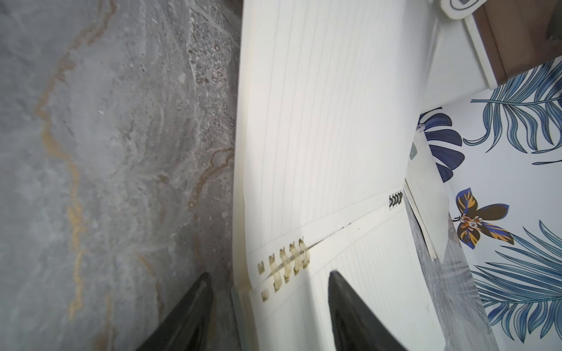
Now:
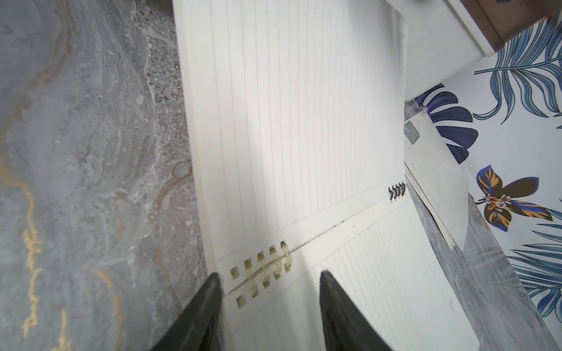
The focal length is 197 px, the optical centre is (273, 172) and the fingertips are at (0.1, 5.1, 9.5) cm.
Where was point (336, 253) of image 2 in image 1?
[343, 254]
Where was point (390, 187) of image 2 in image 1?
[390, 194]
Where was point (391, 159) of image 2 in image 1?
[396, 169]
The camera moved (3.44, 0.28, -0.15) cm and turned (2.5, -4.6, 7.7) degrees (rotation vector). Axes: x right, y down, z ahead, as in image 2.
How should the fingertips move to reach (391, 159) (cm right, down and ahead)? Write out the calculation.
Match in image 1: (396, 169)
Lens distortion: small
Without the rotation = (396, 169) rotated by (-2.5, 4.6, -7.7) degrees = (418, 159)
Shift in x = 418 - 391 = 27 px
Pixels from centre = 418 - 273 = 145 px
Depth = (focal length · move right - pixels from centre · move ahead) / shift = (197 · 3.44 - 145 · (-0.15)) / 27 = (677.68 - (-21.75)) / 27 = 699.43 / 27 = 25.9 cm
Right of the camera ≈ 15.6 cm
Down from the camera ≈ -1.5 cm
From the fingertips = (right, down, depth) - fingertips = (15.6, -1.5, 25.9) - (0.1, 5.1, 9.5) = (15.5, -6.6, 16.4) cm
Would closing now pinch that exact spot? no
